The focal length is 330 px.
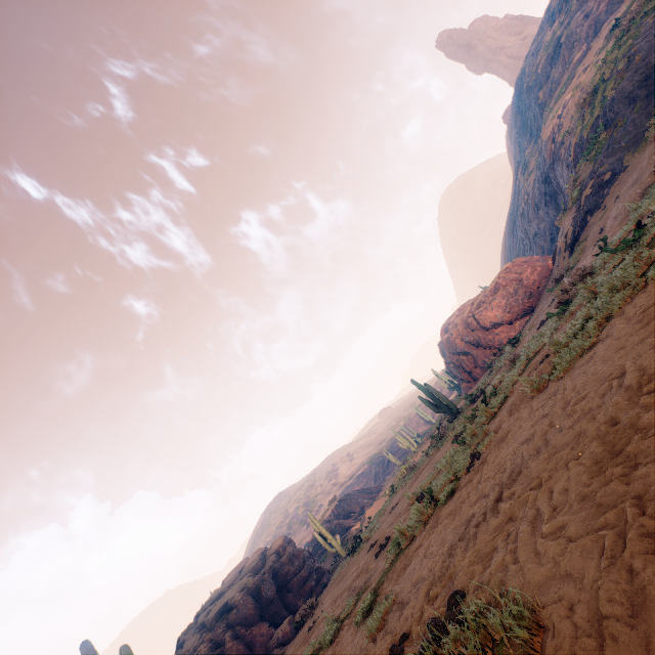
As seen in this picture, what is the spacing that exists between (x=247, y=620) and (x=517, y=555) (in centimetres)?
1870

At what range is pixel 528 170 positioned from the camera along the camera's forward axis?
49.3 metres

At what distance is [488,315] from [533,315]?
3.79 metres

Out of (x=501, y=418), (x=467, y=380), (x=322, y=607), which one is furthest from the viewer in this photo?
(x=467, y=380)

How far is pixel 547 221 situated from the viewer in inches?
1500

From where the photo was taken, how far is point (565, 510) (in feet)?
8.24

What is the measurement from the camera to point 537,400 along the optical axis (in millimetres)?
5445

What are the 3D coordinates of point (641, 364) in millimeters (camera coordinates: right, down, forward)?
(2911, 347, 3039)

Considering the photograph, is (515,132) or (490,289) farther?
(515,132)

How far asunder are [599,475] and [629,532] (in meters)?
0.79

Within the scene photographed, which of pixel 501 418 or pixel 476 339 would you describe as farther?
pixel 476 339

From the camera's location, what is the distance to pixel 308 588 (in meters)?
17.3

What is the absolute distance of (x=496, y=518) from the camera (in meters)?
3.63

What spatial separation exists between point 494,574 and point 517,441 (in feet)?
8.49

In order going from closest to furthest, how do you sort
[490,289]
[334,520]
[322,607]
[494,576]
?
1. [494,576]
2. [322,607]
3. [490,289]
4. [334,520]

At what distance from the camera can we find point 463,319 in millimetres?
25406

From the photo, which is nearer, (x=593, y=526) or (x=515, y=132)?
(x=593, y=526)

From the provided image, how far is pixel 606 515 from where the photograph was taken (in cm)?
203

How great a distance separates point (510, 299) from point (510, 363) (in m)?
12.9

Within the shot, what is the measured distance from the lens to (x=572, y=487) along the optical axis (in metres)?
2.63

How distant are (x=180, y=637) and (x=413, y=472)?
1815cm

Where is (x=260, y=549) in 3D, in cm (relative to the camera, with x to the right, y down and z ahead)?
(-470, 1552, 2294)

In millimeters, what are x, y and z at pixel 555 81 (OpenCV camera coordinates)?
(29333, -31707, 42188)
